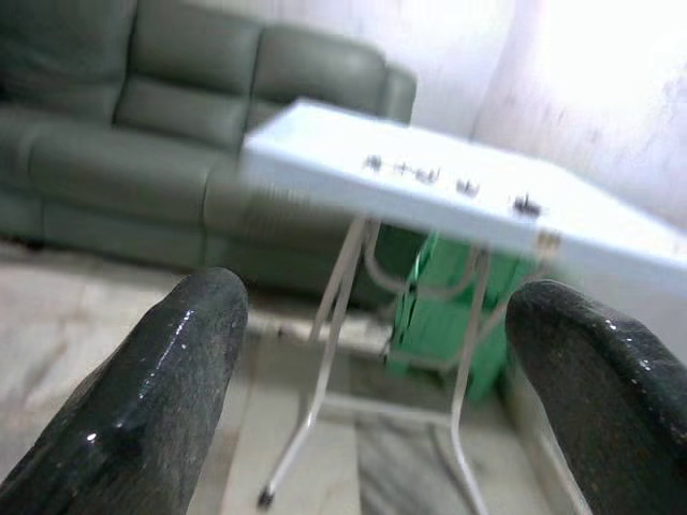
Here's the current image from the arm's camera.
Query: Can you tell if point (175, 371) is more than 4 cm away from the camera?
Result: yep
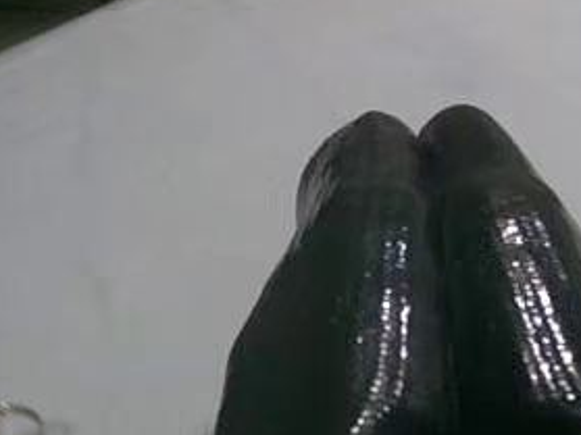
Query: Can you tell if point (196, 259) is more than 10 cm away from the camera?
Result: yep
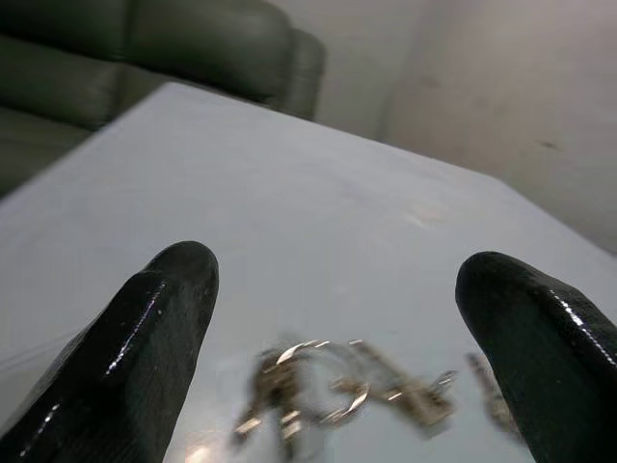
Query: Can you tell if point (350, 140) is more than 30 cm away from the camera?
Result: yep
